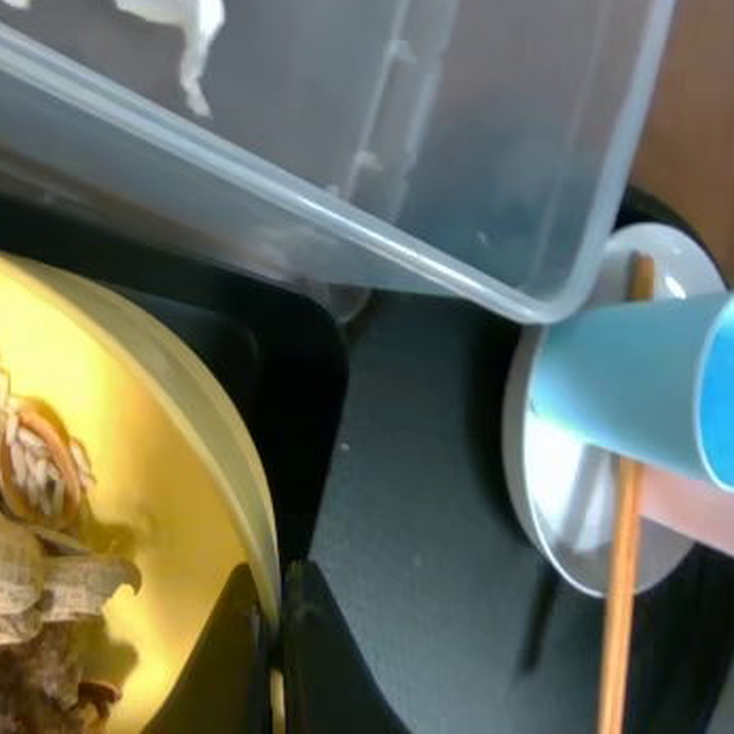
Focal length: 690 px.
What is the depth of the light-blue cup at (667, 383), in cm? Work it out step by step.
True span ≈ 6.5 cm
Endpoints: (642, 459), (697, 297)
Span in the image = sqrt((697 - 642)^2 + (459 - 297)^2) = 171 px
Distance from the camera = focal length * true span / span in the image = 690 * 6.5 / 171 = 26.2 cm
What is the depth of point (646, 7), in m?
0.19
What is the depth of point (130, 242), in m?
0.20
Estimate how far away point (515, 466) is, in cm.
31.2
